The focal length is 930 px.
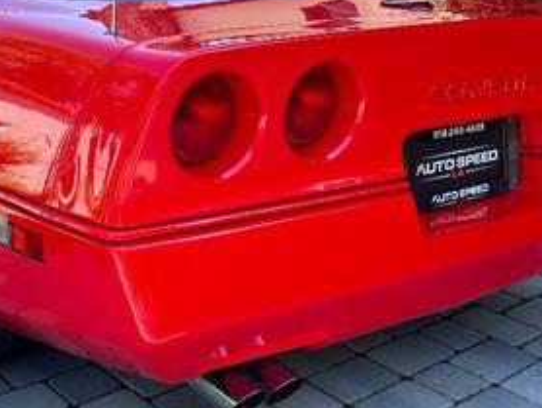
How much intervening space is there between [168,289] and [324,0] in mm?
995

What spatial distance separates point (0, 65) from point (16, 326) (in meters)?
0.59

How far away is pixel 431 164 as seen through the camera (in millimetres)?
2290

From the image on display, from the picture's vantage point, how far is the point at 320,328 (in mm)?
2036

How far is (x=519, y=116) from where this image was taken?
97.0 inches

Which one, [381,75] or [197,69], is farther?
[381,75]

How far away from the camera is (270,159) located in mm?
1900

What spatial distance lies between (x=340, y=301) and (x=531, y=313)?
159 centimetres

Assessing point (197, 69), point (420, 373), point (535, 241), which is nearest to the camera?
point (197, 69)

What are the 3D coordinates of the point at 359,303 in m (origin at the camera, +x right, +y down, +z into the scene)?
(0.19, 0.21, 2.07)

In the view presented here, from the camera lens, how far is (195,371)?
187 centimetres

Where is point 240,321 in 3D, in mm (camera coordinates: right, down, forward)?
(-61, 224, 1849)

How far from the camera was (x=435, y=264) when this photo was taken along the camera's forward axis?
87.0 inches

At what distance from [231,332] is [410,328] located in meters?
1.49

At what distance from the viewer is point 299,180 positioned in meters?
1.95

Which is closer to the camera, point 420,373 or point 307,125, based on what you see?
point 307,125

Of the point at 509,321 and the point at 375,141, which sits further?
the point at 509,321

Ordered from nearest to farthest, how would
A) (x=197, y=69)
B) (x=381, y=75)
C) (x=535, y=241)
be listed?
1. (x=197, y=69)
2. (x=381, y=75)
3. (x=535, y=241)

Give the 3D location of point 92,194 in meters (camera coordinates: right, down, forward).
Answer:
(-0.34, -0.02, 1.76)

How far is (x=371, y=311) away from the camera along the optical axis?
213 centimetres

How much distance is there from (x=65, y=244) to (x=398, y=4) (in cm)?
112

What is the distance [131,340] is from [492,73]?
112 cm

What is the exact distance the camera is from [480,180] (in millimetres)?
2428
